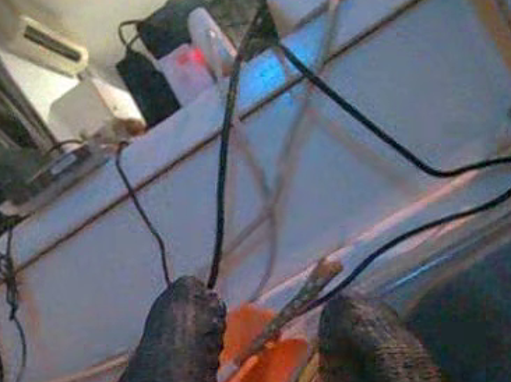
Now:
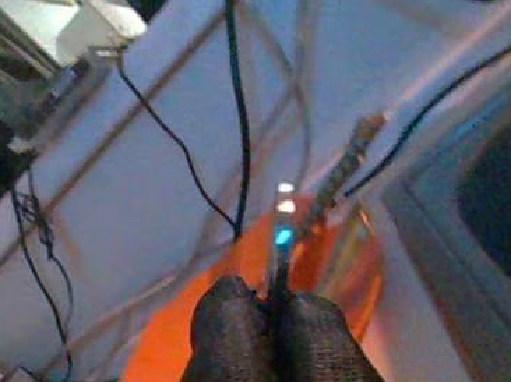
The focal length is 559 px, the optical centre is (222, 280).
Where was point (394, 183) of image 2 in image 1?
hidden
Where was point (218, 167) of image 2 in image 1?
[188, 266]
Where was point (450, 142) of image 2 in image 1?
[395, 285]
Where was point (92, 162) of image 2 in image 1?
[72, 237]
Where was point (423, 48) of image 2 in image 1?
[384, 199]
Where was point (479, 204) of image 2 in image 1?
hidden
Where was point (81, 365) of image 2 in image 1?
out of view
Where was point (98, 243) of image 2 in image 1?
[59, 312]
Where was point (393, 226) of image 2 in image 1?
hidden
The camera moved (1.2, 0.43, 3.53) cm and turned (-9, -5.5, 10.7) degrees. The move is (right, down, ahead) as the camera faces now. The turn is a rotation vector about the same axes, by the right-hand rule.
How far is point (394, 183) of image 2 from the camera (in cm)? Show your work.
Match in image 1: hidden, so can't triangulate
Depth by eye ≈ 46.0 cm
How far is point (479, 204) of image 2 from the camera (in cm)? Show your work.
Match in image 1: hidden, so can't triangulate
Depth by eye ≈ 39.1 cm
